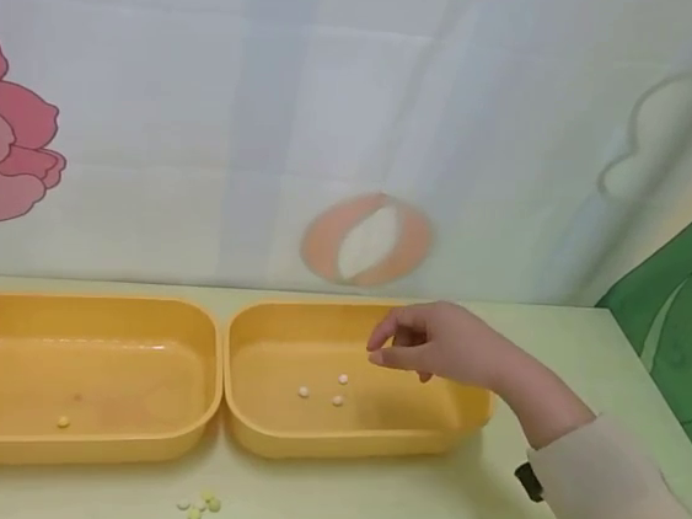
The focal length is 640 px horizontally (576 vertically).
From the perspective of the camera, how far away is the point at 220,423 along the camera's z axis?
1.879ft

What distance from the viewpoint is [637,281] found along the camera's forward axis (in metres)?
0.75

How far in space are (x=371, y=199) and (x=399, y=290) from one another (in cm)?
15.0

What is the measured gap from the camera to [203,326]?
0.62 meters

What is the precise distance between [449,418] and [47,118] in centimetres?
46.6

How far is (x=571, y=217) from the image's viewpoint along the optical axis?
69.3cm

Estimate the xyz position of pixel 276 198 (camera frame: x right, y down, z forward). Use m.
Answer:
(-0.070, -0.068, 0.637)

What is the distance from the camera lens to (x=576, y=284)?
2.560ft

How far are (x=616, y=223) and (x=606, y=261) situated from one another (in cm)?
7.1

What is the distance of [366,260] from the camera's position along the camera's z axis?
28.04 inches

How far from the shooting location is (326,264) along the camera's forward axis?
0.71 metres

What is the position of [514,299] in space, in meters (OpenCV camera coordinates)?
(0.204, 0.054, 0.785)

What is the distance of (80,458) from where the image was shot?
20.28 inches

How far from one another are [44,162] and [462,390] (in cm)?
45.9

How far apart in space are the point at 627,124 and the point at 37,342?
593mm

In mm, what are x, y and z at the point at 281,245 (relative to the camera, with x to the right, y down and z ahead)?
(-69, -17, 680)

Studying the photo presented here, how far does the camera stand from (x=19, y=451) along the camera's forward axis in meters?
0.50
